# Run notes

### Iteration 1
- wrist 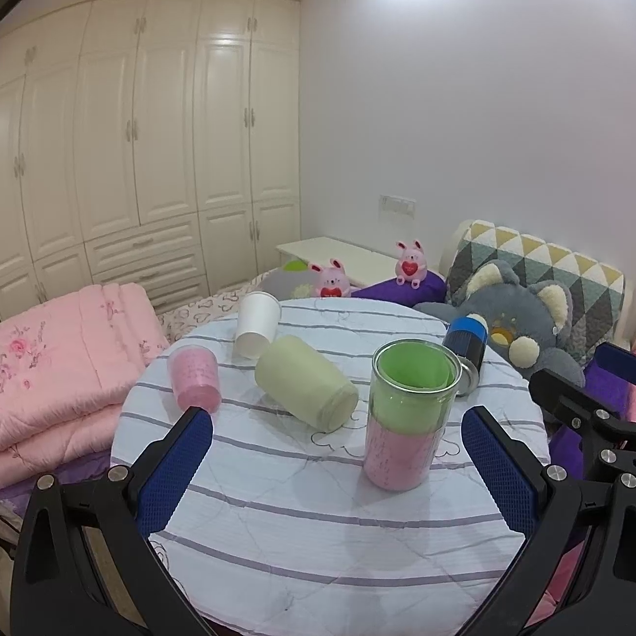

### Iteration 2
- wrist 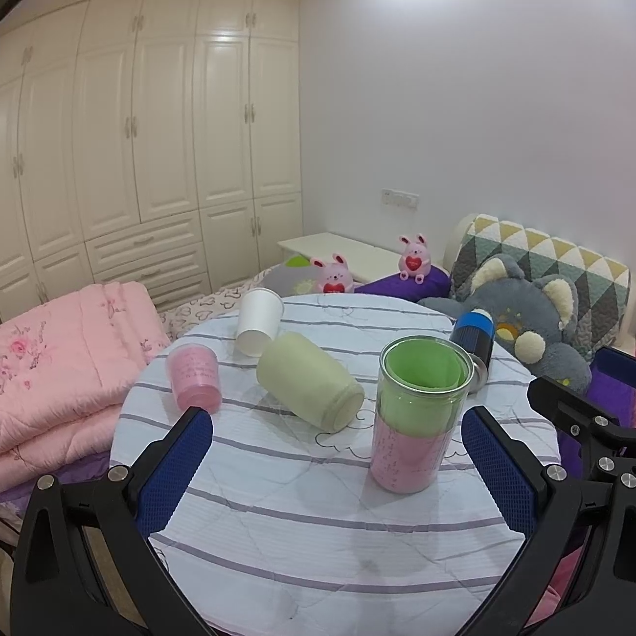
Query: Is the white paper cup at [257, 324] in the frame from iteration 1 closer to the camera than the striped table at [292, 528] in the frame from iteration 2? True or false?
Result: false
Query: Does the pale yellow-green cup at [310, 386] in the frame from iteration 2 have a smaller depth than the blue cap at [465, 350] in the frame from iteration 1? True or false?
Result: true
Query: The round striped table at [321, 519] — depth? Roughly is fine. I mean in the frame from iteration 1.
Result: 22 centimeters
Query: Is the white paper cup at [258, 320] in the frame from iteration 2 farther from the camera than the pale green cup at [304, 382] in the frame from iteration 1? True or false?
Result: true
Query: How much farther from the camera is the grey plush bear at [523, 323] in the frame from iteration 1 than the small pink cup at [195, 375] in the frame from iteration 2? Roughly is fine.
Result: 46 centimeters
